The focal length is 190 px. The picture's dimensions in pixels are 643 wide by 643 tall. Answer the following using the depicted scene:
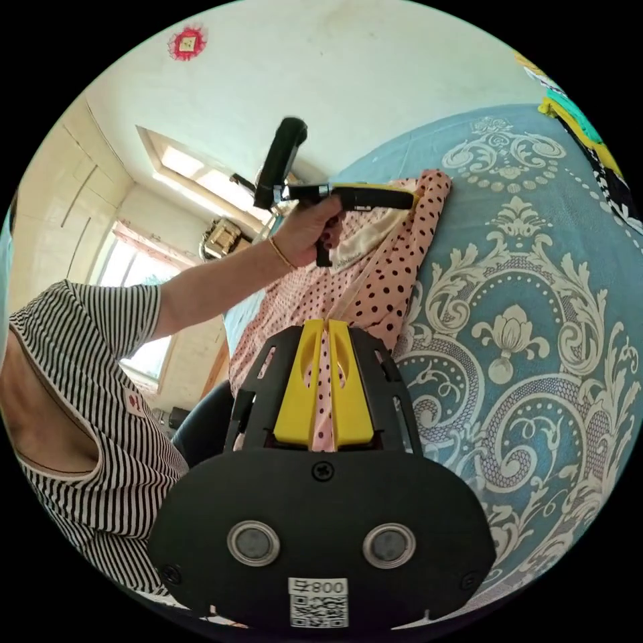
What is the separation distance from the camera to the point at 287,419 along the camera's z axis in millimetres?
64

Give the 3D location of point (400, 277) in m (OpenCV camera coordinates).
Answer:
(0.085, -0.055, 0.193)

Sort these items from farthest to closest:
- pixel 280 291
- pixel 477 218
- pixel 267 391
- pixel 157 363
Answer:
pixel 157 363 > pixel 280 291 > pixel 477 218 > pixel 267 391

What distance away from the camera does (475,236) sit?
0.502 feet

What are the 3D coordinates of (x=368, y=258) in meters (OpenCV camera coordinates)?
(0.071, -0.110, 0.286)

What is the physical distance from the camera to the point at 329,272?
1.203 feet

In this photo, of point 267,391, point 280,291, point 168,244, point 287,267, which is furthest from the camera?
point 168,244

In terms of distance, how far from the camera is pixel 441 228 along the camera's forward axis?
19.6 centimetres

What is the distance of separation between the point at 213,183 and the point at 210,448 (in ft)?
8.037

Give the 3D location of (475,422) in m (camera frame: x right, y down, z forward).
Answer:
(0.112, 0.070, 0.101)

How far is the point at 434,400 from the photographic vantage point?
13.5cm

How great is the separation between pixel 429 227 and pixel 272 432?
258mm

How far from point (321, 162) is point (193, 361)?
4074mm

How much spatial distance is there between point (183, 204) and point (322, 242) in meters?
3.904

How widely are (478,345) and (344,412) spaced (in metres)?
0.133

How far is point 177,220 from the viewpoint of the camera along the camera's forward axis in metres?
2.501

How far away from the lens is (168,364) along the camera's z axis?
312.7cm

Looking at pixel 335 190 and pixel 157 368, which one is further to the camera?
pixel 157 368

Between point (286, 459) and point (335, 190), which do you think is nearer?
point (286, 459)

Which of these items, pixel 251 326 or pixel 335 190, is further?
pixel 251 326

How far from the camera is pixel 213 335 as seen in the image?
11.523 feet

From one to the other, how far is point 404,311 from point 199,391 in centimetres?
463.1

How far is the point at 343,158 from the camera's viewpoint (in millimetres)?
686
